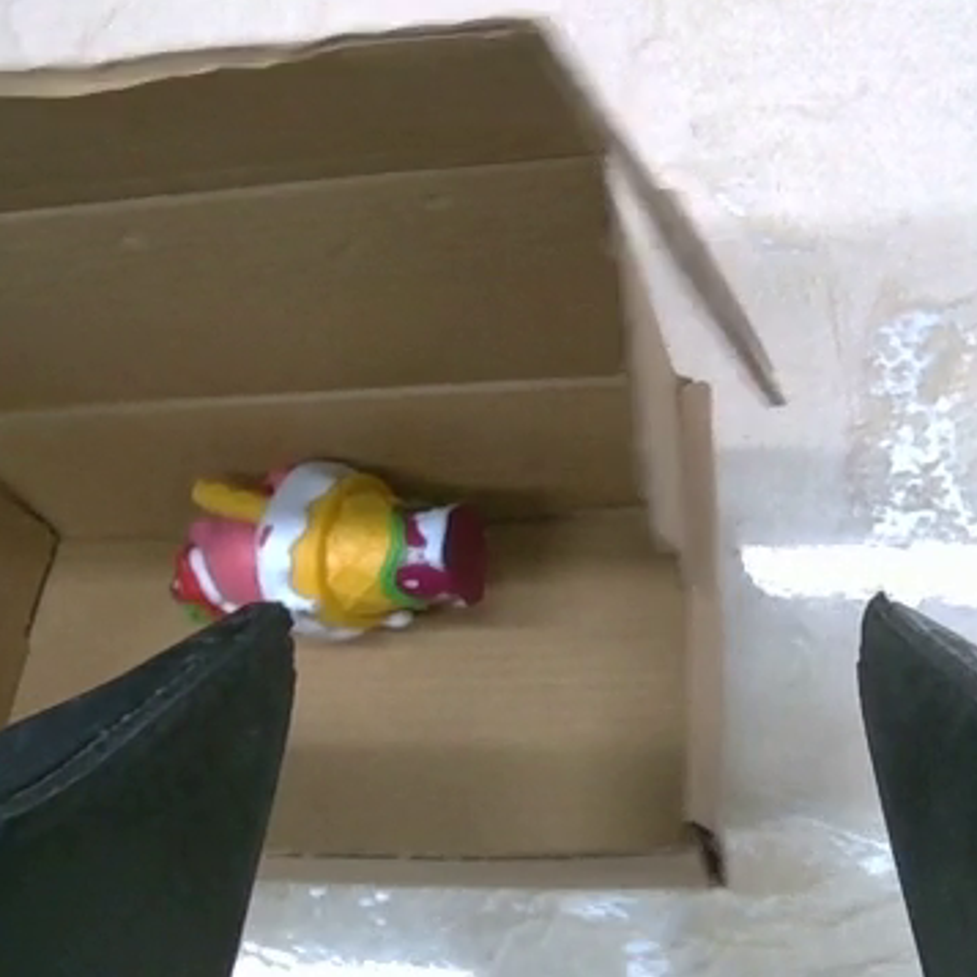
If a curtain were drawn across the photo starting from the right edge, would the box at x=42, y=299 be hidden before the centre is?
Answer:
no
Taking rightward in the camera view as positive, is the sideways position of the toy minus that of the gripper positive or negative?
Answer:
negative
